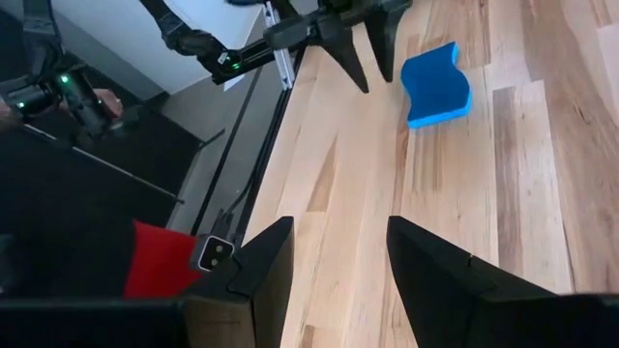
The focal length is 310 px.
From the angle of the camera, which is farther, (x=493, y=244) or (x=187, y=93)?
(x=187, y=93)

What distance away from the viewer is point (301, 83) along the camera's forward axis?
22.22 inches

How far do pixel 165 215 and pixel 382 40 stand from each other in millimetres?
2423

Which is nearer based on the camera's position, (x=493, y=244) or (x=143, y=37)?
(x=493, y=244)

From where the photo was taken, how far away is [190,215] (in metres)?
2.309

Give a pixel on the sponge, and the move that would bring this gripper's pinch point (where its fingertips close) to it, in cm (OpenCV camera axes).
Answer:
[436, 82], offset (13.0, -12.7, 25.4)

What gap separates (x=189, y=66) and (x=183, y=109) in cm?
46.5

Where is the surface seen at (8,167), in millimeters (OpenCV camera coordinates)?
(-1650, -42, 1666)

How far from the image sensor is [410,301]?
3.41 inches

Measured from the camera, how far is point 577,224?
0.761 feet

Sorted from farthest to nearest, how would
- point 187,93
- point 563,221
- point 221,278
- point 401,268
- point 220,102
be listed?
1. point 187,93
2. point 220,102
3. point 563,221
4. point 401,268
5. point 221,278

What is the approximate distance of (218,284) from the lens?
0.061 metres

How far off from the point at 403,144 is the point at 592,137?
166mm

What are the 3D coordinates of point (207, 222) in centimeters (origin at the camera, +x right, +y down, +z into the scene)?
(-73.3, 32.1, 212.7)

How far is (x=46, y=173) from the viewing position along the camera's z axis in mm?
1799

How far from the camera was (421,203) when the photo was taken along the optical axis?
0.315m

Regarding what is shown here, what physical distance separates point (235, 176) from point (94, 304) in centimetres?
222.3

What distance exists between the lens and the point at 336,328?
0.301 m
